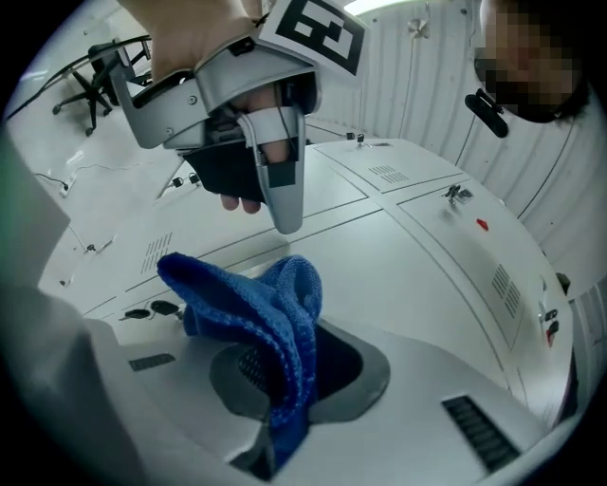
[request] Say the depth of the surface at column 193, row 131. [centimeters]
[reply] 6.2 centimeters
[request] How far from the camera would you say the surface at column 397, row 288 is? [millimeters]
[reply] 119 millimeters
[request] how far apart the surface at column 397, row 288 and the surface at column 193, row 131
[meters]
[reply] 0.202 meters
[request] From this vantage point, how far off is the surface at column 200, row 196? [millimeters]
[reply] 253 millimeters
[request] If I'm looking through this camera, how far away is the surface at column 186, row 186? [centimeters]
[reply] 29.8 centimeters
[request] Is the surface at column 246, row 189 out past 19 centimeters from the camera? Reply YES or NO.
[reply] NO
